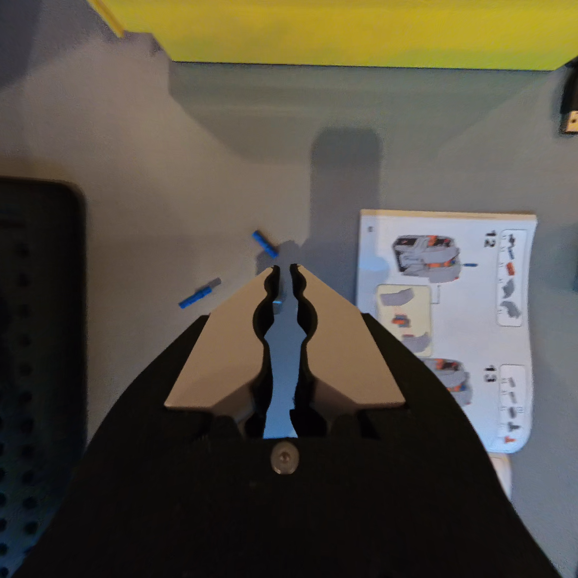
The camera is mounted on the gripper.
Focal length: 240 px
<question>What is the true 3D distance from the point at (82, 519) to the point at (49, 299) (centimeters)?</question>
<answer>18.9</answer>
<question>the point at (49, 299) further from lens than the point at (82, 519)</question>
<answer>Yes.</answer>
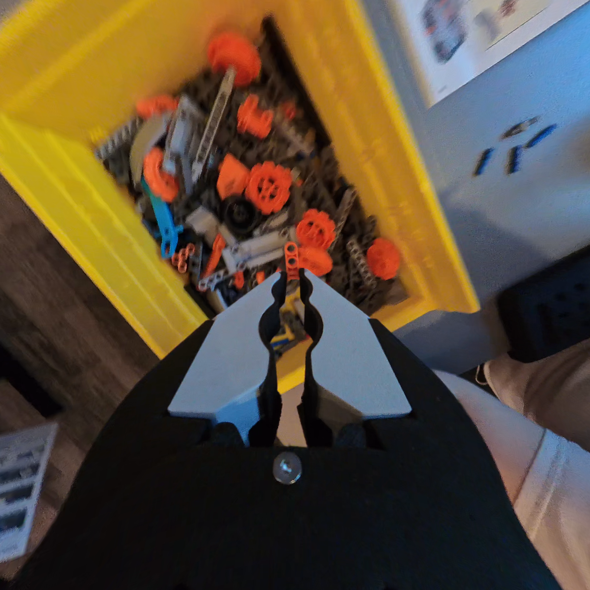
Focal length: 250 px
<question>What is the true 3D distance from the point at (568, 452) to the point at (519, 498) (centimeters)?</question>
<answer>5.6</answer>
<question>the point at (257, 201) further from lens than the point at (93, 515)</question>
<answer>Yes.</answer>
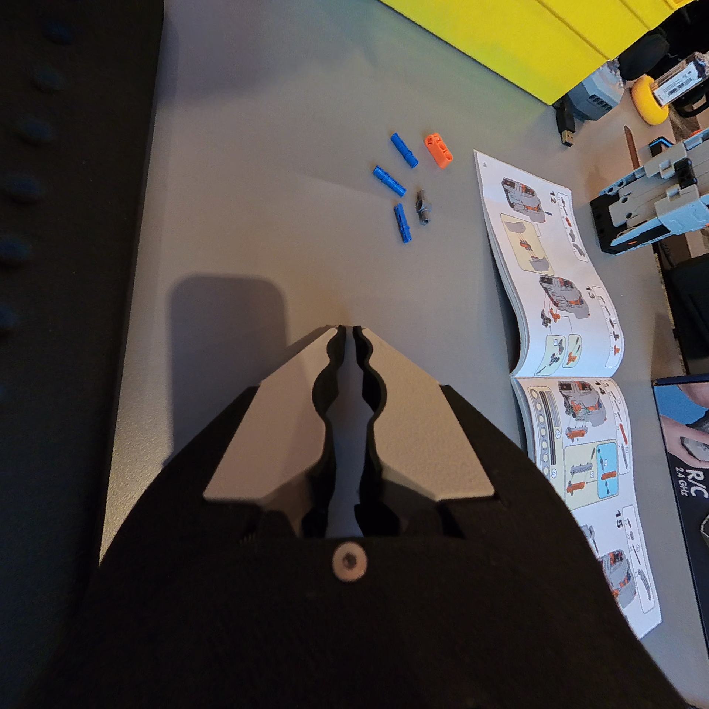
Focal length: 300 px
<question>What is the true 3D distance from the point at (14, 528) to the point at (21, 246) (centimeters)?</question>
<answer>8.2</answer>
<question>the point at (257, 605) further from lens than the point at (14, 528)</question>
<answer>No.</answer>
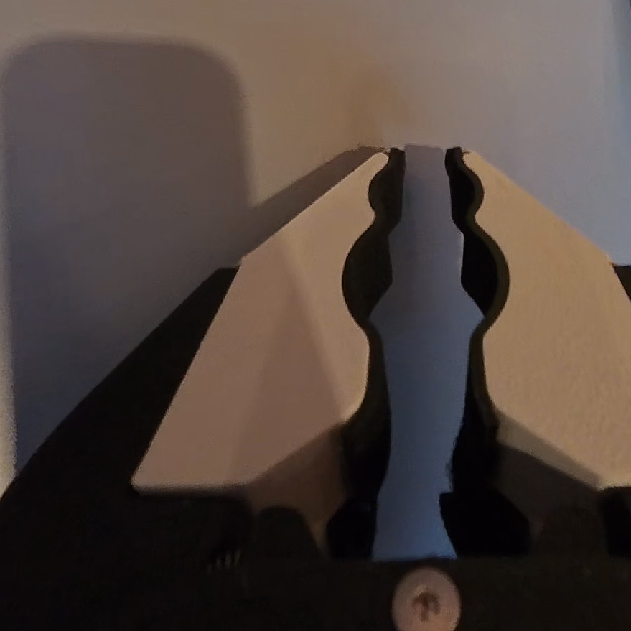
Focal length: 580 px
<question>What is the true 3D distance from the point at (175, 490) to the point at (552, 244) (centimeters)?</question>
<answer>6.6</answer>
<question>the point at (75, 90) further from lens than the point at (175, 490)</question>
<answer>Yes.</answer>
